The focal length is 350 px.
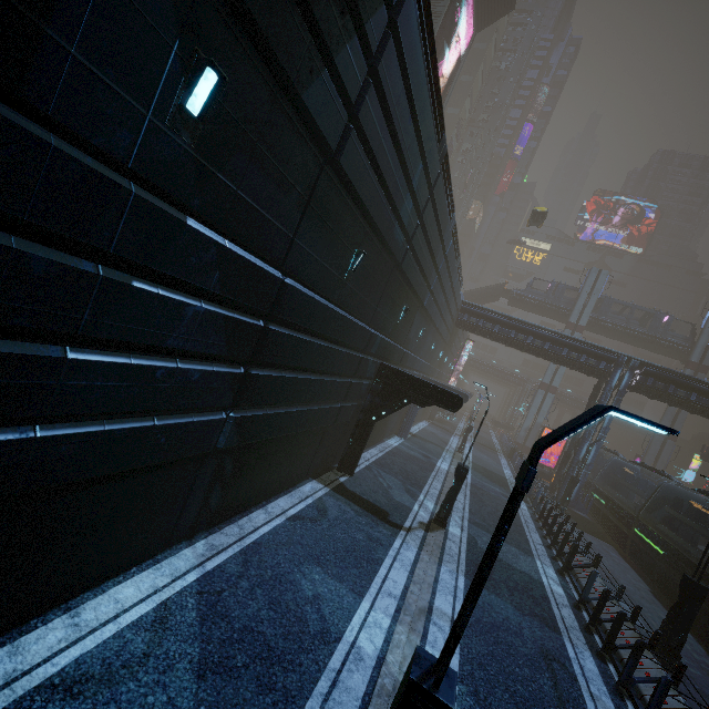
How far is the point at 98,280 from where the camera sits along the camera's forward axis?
3.76 m

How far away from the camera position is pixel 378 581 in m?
8.87

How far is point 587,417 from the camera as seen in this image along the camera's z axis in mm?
3273

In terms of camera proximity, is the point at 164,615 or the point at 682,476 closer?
the point at 164,615

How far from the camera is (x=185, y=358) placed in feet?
18.0

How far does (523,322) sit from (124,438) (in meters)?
30.2

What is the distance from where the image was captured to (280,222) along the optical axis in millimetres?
6285

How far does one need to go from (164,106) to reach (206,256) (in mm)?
1690

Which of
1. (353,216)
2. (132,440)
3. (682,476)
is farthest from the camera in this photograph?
(682,476)

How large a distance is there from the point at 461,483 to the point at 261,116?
12963 millimetres

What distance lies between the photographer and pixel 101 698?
4.39 metres

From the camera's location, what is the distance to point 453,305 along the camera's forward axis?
87.4ft

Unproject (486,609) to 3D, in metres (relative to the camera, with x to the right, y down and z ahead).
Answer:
(3.57, 6.89, 9.56)

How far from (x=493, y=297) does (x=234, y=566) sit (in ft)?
181

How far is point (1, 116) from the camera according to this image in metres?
2.70

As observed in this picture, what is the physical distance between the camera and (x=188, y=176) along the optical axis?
4441mm

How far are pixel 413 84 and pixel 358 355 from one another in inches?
293

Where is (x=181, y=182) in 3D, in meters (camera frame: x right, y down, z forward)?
(-2.14, -2.13, 4.38)

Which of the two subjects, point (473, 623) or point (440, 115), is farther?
point (440, 115)

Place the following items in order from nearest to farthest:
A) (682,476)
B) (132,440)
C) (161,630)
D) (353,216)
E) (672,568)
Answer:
(132,440), (161,630), (353,216), (672,568), (682,476)

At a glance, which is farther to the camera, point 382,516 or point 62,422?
point 382,516

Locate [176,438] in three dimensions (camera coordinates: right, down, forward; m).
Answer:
(-2.88, 1.35, 5.74)

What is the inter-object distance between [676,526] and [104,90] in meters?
28.8
